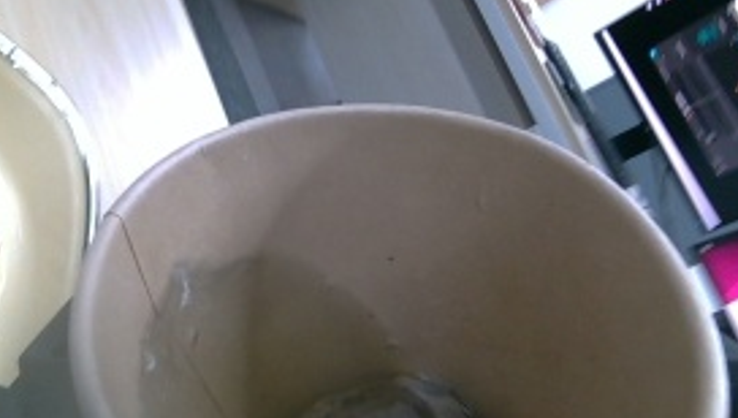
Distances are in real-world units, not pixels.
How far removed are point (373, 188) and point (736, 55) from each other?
1.69 metres

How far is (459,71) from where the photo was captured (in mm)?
1515

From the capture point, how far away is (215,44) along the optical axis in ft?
5.63

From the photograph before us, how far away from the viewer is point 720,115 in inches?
60.70

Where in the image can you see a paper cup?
(405, 332)

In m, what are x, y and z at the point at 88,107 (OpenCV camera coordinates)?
(-0.175, -0.064, 0.354)

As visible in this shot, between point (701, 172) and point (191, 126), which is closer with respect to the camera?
point (191, 126)

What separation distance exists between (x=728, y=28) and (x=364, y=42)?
87.1 cm

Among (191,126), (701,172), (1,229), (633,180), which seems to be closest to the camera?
(1,229)

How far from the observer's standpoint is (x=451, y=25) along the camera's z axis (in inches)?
60.01

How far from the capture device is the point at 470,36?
1.50m

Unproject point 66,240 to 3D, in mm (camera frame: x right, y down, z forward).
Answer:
(-88, 9, 162)

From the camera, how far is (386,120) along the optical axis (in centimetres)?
11.1

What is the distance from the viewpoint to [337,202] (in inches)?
4.46

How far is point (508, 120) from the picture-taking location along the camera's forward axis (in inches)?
57.27

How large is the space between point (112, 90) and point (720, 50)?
1.57 m

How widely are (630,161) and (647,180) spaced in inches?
2.60

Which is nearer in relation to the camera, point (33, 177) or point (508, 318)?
point (508, 318)
